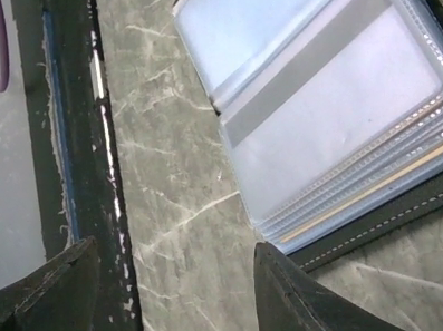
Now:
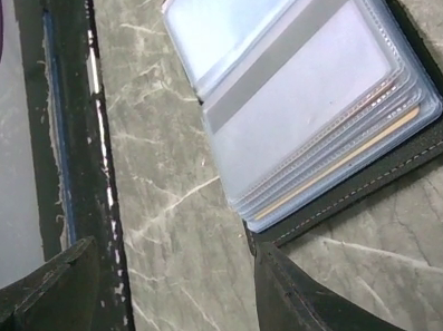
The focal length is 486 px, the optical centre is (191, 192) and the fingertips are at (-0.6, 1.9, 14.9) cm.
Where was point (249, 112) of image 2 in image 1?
[274, 126]
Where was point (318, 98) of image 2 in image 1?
[354, 114]
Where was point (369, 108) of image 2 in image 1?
[415, 128]
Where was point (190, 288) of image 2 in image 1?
[206, 308]
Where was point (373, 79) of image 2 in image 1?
[420, 96]
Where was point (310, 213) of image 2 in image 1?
[344, 238]
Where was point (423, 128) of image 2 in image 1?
out of view
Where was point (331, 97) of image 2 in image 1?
[370, 114]
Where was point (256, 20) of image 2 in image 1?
[280, 25]
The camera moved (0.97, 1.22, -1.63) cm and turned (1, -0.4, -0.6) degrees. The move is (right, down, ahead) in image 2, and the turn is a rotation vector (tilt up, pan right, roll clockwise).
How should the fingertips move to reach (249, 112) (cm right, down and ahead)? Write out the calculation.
Match in image 1: (274, 126)
Lens distortion: small
Corrected for the turn = (274, 126) rotated by (-1, 0.4, 0.6) degrees = (278, 135)
Disparity in x = 278 - 249 = 29 px
Pixels from centre = 278 - 191 = 87 px
Depth = (focal length * move right - pixels from centre * move ahead) / disparity = (486 * 0.97 - 87 * (-1.63)) / 29 = (471.42 - (-141.81)) / 29 = 613.23 / 29 = 21.1 cm
Right of the camera = (x - centre x) * depth / focal length = (249 - 191) * 21.1 / 486 = 2.5 cm
Down from the camera = (y - centre y) * depth / focal length = (112 - 192) * 21.1 / 486 = -3.5 cm
Offset = (right, down, depth) - fingertips = (2.5, -3.5, 21.1) - (-0.6, 1.9, 14.9) = (3.1, -5.4, 6.2) cm
Would the fingertips close on that exact spot? no
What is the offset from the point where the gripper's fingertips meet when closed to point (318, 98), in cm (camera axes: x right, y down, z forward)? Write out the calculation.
Match in image 1: (354, 114)
Lens distortion: small
Corrected for the turn = (354, 114) rotated by (-1, 0.4, 0.6) degrees = (358, 124)
Disparity in x = 358 - 318 = 40 px
Pixels from centre = 358 - 191 = 167 px
Depth = (focal length * move right - pixels from centre * move ahead) / disparity = (486 * 0.97 - 167 * (-1.63)) / 40 = (471.42 - (-272.21)) / 40 = 743.63 / 40 = 18.6 cm
Right of the camera = (x - centre x) * depth / focal length = (318 - 191) * 18.6 / 486 = 4.9 cm
Down from the camera = (y - centre y) * depth / focal length = (98 - 192) * 18.6 / 486 = -3.6 cm
Offset = (right, down, depth) - fingertips = (4.9, -3.6, 18.6) - (-0.6, 1.9, 14.9) = (5.5, -5.5, 3.7) cm
Would the fingertips close on that exact spot? no
